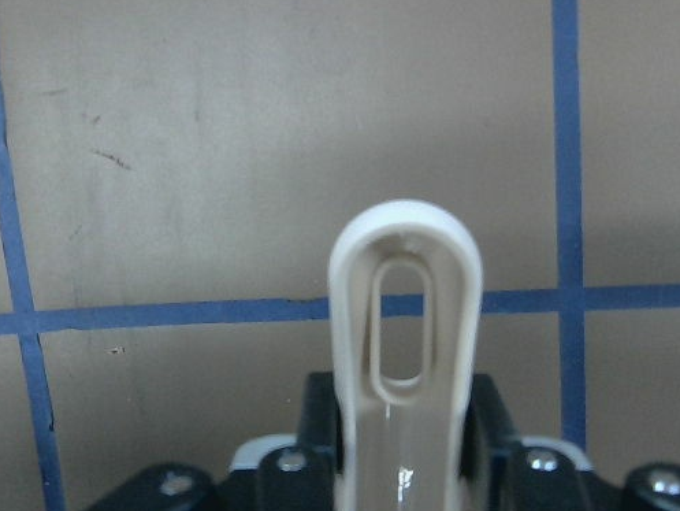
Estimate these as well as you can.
the spot at pixel (632, 110) depth estimate: 9.5 inches
camera proximity the spot at pixel (58, 281) vs the spot at pixel (378, 282): The spot at pixel (378, 282)
farthest of the spot at pixel (2, 491) and the spot at pixel (641, 111): The spot at pixel (2, 491)
depth at the spot at pixel (435, 163): 10.0 inches
the spot at pixel (58, 397) to the spot at pixel (435, 163) dist: 7.7 inches
